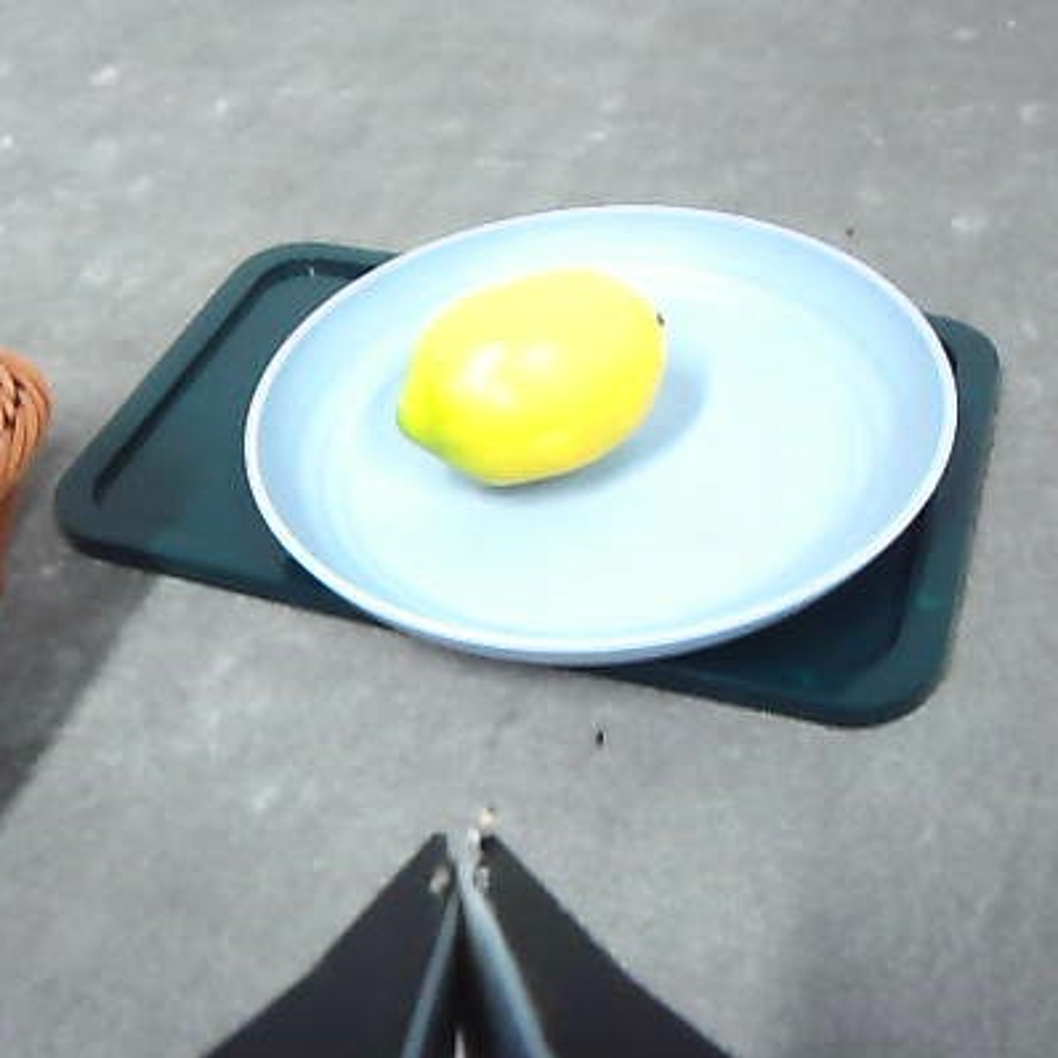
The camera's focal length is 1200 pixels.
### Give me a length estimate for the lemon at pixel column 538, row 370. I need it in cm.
7.5 centimeters

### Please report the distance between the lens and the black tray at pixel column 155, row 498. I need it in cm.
36.9 centimeters

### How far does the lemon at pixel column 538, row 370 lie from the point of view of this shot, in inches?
12.2 inches

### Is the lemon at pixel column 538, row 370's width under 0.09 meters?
Yes

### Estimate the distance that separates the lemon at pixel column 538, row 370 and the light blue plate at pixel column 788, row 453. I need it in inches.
3.2 inches

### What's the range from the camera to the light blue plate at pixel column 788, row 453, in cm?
34.3 centimeters

